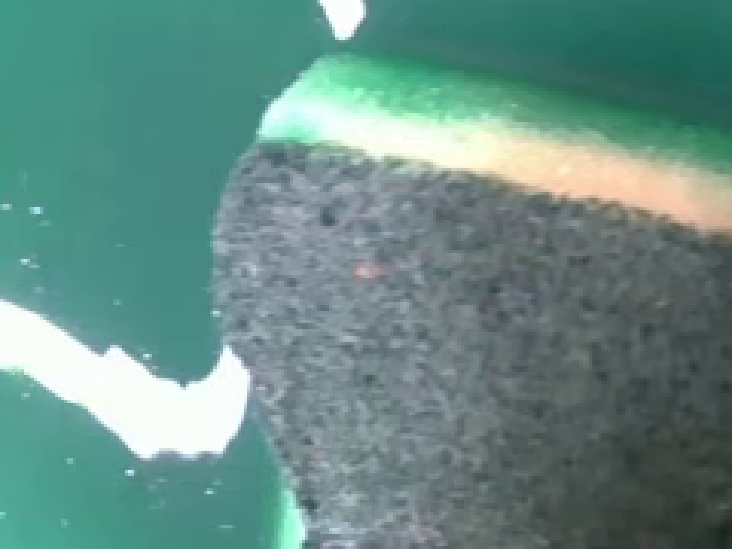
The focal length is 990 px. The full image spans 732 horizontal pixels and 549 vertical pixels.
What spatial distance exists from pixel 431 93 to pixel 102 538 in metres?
0.074

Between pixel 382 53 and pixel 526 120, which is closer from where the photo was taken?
pixel 526 120

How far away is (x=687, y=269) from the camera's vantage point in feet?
0.224

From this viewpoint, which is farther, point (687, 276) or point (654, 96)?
point (654, 96)

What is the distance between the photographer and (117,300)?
0.114 m

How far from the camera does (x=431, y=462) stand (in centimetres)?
7.9

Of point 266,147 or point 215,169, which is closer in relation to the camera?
point 266,147

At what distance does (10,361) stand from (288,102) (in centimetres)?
5.6

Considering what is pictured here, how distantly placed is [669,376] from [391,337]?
2.1 cm

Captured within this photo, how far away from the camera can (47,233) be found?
4.46 inches

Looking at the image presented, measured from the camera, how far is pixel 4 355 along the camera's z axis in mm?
119

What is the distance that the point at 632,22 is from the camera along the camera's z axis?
0.094 m

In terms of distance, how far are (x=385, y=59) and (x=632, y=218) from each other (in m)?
0.039

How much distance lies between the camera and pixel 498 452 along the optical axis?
7.7cm

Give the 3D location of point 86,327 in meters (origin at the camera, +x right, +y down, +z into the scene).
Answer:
(-0.030, 0.006, 0.116)

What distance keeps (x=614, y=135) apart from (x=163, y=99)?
0.169 feet

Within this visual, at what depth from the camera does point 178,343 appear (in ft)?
0.374

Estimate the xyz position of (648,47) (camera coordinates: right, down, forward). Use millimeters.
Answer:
(28, -22, 94)

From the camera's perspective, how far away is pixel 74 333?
0.381ft

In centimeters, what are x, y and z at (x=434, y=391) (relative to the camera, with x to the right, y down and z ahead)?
(0.6, 0.9, 7.7)

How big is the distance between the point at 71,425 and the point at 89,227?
0.024m
